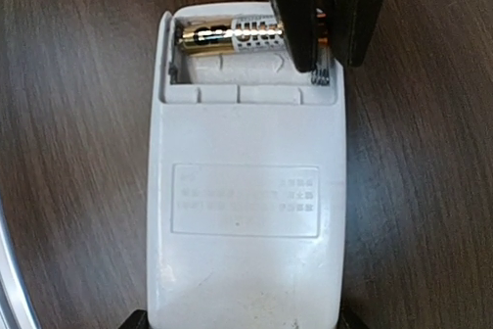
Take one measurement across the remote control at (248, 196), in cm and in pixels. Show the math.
Real size ≈ 5.3 cm
Endpoints: (148, 195), (344, 198)
Size in pixels = sqrt((344 - 148)^2 + (198 - 195)^2) = 196 px
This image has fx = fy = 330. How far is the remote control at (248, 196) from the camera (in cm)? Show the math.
Depth = focal length * real size / size in pixels = 330 * 5.3 / 196 = 8.9 cm
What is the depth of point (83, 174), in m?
0.107
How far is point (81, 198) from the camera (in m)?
0.107
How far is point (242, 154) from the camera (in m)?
0.086
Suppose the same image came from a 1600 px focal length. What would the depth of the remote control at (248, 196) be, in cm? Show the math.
Depth = focal length * real size / size in pixels = 1600 * 5.3 / 196 = 43.3 cm
